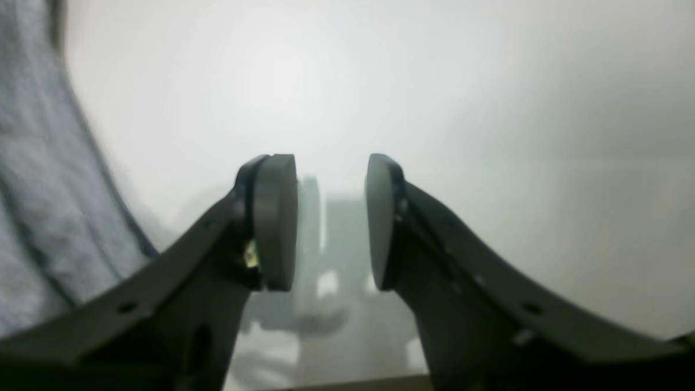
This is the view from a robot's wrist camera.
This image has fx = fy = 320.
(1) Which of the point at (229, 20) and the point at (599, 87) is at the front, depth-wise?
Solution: point at (229, 20)
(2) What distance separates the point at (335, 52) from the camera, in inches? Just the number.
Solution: 6.9
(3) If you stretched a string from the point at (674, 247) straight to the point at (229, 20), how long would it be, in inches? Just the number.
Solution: 13.0
